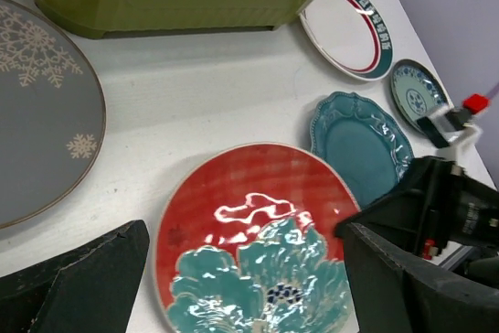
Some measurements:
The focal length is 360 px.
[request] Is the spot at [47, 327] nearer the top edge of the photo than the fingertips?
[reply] No.
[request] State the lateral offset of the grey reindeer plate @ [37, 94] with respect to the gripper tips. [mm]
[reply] Something like 191 mm to the left.
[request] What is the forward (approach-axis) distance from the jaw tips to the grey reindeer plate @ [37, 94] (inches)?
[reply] Close to 7.2 in.
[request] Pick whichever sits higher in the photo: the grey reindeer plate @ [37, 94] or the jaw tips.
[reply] In the photo, the grey reindeer plate @ [37, 94] appears higher than the jaw tips.
